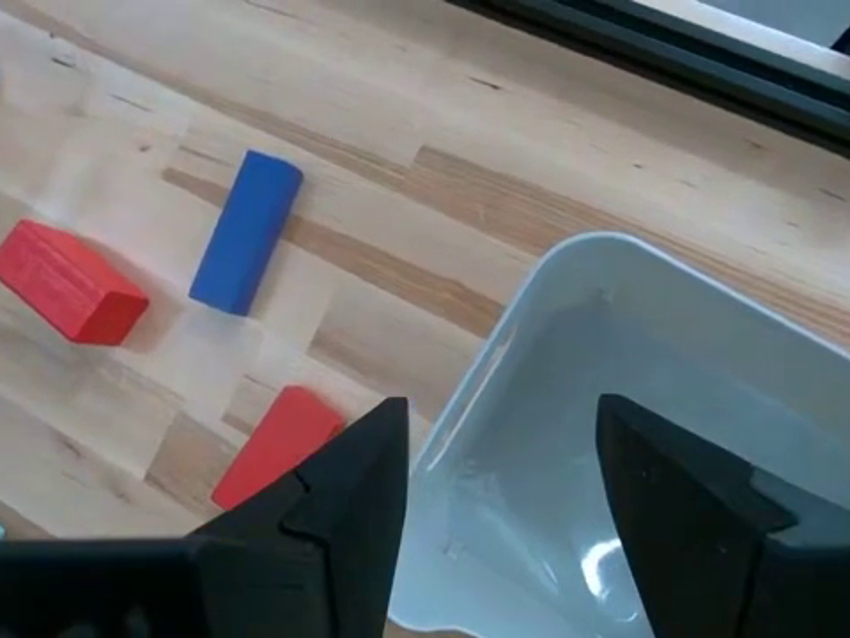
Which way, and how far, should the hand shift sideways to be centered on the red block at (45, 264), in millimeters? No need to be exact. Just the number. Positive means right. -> -200
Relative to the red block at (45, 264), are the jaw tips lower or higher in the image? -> lower
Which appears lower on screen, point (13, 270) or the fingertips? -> the fingertips
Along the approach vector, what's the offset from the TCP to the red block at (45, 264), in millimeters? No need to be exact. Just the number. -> 157
